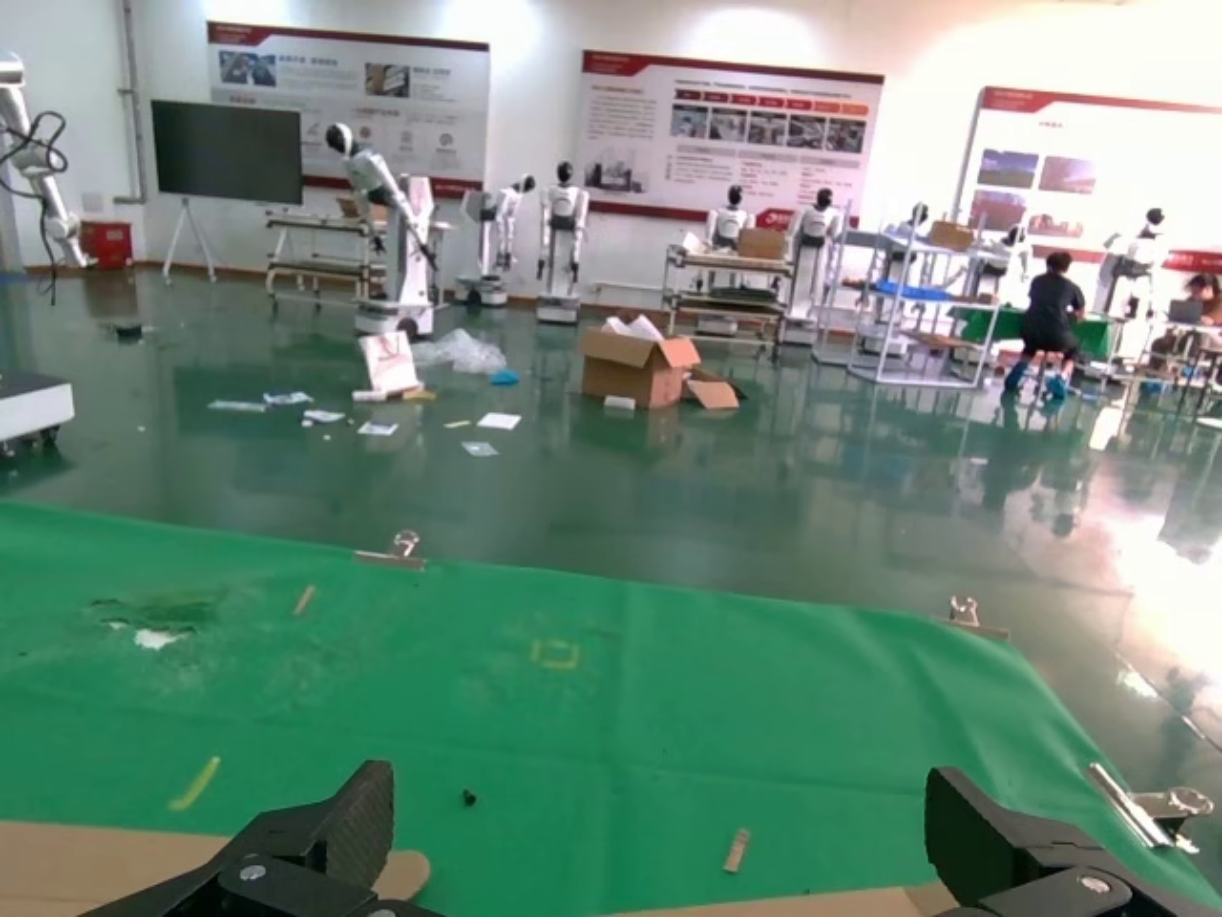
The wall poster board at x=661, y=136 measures 108.6 centimeters across.
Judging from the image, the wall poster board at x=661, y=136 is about 243.3 centimeters long.
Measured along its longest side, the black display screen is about 135.8 centimeters.
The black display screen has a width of 81.4 centimeters.
